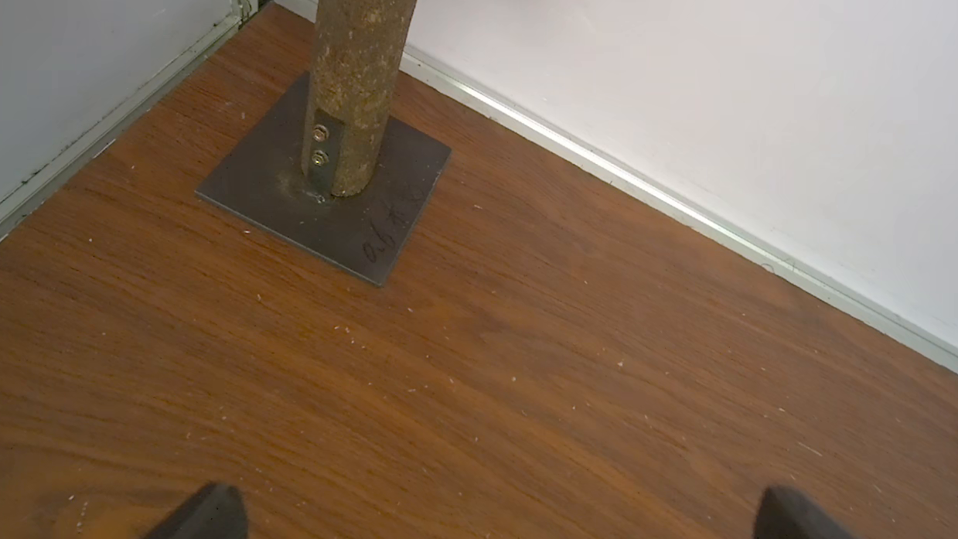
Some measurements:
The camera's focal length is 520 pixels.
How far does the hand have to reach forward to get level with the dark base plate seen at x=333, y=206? The dark base plate seen at x=333, y=206: 283 millimeters.
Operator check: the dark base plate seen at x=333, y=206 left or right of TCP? Left for the dark base plate seen at x=333, y=206.
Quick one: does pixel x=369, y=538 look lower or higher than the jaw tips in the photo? Pixel x=369, y=538 is lower in the photo.
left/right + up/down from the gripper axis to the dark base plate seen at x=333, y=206 Move 124 millimeters to the left and 94 millimeters down.
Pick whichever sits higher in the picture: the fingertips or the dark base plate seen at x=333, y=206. The dark base plate seen at x=333, y=206 is higher in the picture.
